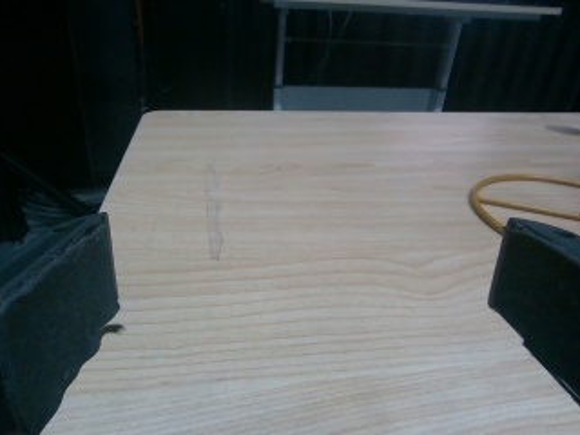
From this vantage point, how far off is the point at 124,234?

0.256m

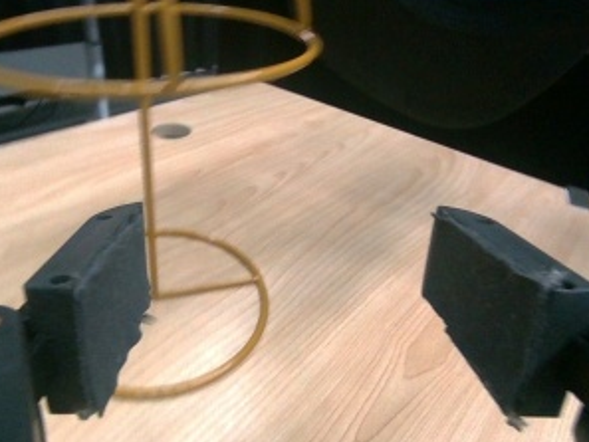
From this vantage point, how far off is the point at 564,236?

0.441m

